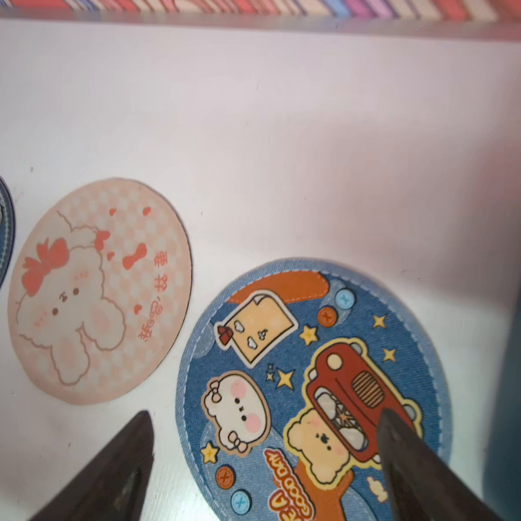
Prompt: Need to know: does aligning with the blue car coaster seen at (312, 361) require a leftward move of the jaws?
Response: No.

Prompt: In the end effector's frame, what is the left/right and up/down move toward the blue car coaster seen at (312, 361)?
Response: Right: 29 millimetres, down: 61 millimetres.

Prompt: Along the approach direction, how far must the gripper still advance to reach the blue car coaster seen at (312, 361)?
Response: 90 millimetres.

